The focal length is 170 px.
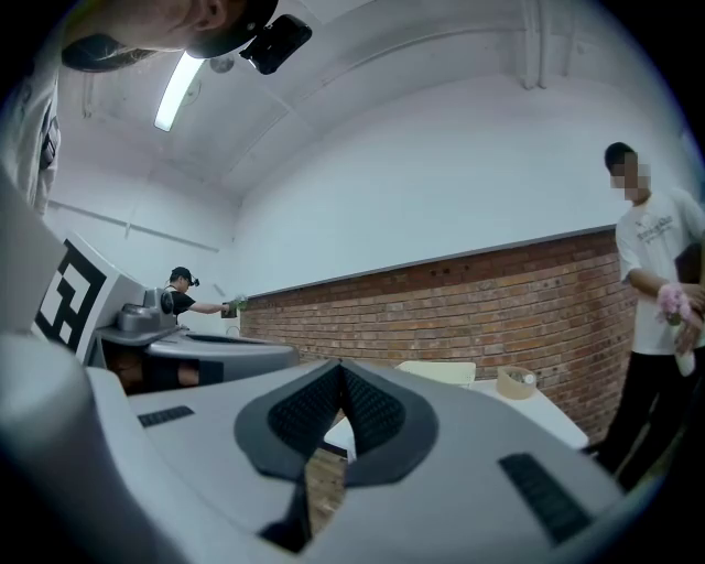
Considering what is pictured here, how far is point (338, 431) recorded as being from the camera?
46.3 cm

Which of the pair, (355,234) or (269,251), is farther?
(269,251)

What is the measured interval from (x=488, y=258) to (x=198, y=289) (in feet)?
8.971

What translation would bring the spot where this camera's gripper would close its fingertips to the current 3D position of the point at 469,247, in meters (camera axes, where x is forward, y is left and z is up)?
(0.593, -0.600, 0.219)

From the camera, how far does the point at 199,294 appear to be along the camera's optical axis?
1628mm

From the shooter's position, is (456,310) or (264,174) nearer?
(456,310)

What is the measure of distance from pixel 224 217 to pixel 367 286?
2.363m

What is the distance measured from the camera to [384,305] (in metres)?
1.019

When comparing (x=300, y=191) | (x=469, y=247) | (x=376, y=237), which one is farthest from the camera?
(x=300, y=191)

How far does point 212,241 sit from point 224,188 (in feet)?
2.988

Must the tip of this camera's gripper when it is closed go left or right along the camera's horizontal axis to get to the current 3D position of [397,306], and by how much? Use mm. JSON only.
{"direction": "right", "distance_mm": 302}

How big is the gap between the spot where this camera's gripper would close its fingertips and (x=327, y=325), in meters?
1.151

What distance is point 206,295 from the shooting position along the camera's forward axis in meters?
1.692

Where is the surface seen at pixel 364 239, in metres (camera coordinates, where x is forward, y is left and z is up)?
(1.011, -0.098, 0.259)

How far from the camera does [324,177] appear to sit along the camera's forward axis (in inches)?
51.73

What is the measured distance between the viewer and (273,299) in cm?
160.7

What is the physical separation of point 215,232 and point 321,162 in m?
1.724

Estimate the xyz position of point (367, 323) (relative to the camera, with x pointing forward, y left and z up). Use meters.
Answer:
(1.058, -0.125, -0.272)

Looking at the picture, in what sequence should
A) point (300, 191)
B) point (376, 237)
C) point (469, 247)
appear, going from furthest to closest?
point (300, 191)
point (376, 237)
point (469, 247)

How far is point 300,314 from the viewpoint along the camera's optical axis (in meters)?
1.377

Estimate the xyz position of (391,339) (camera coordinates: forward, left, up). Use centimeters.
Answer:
(95.7, -26.2, -35.3)

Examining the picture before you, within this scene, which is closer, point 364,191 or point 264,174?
point 364,191

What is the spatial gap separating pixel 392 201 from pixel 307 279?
2.575ft

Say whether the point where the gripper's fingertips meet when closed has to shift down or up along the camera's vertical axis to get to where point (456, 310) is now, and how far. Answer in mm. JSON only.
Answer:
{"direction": "down", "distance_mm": 102}

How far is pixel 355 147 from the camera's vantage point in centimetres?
120.2

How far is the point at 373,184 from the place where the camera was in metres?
1.041

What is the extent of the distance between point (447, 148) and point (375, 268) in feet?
3.054
